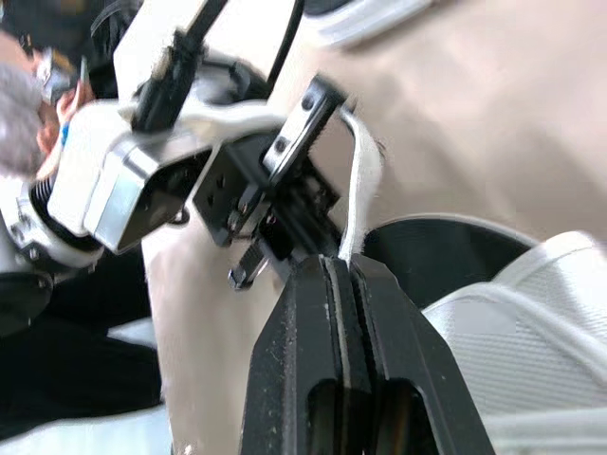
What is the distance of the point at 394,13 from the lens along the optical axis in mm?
216

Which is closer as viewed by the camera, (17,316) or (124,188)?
(124,188)

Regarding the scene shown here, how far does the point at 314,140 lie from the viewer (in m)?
0.155

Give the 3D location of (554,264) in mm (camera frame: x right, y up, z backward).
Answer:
(75, -10, -110)

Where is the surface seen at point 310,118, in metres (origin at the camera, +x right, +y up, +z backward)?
(0.002, 0.044, -0.145)

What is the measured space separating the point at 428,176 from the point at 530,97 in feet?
0.190

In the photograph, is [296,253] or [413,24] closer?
[296,253]

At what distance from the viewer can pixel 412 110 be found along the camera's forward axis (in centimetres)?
20.7

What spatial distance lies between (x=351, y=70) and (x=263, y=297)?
0.531 ft

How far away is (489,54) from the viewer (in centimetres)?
19.1

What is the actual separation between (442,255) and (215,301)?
17.8cm

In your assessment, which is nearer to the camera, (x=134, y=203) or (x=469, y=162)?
(x=134, y=203)

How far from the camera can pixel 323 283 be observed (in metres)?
0.074

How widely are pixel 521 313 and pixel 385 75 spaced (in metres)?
0.172

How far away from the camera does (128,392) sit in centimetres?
85.5

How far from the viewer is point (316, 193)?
17.7cm

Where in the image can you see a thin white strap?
[360,184]

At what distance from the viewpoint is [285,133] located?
152 mm
